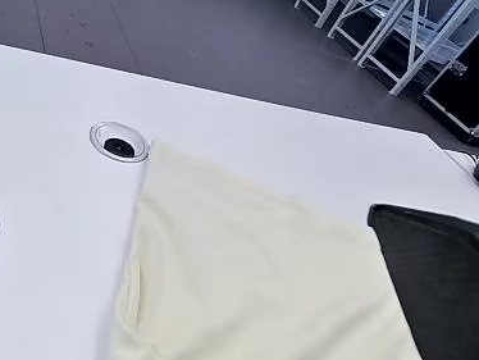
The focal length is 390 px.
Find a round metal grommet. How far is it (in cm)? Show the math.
Position in the image: (117, 141)
Edge pixels: (89, 132), (148, 151)
Span in pixels = sqrt((148 - 89)**2 + (151 - 132)**2) = 62 px
Actual span ~ 6.0 cm
Distance from the camera = focal length * actual span / span in pixels = 390 * 6.0 / 62 = 37.7 cm
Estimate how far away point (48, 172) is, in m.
0.328
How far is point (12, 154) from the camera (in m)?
0.325
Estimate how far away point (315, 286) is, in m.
0.363
